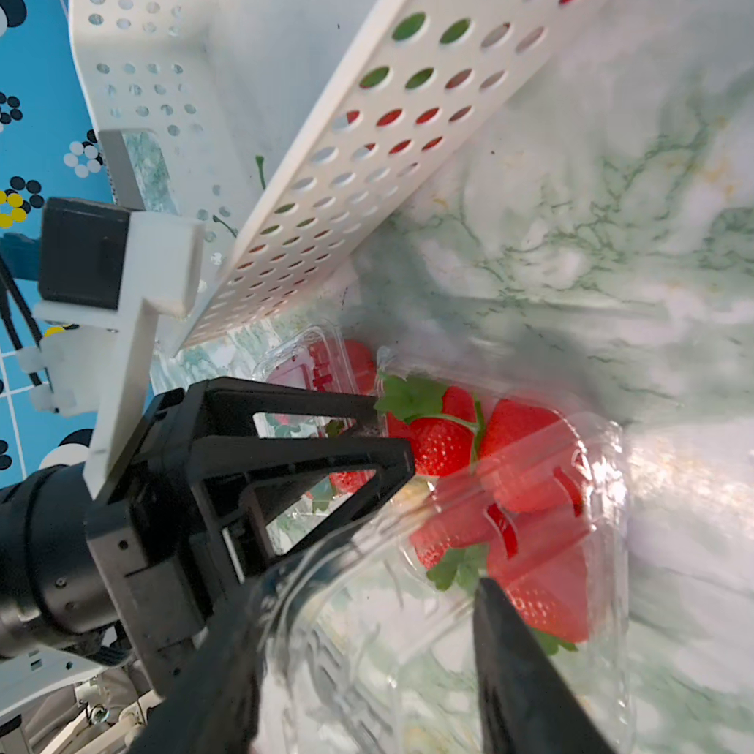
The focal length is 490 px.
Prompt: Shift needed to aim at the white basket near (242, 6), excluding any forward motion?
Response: 0.062 metres to the left; 0.117 metres up

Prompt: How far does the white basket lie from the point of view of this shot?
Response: Roughly 0.276 metres

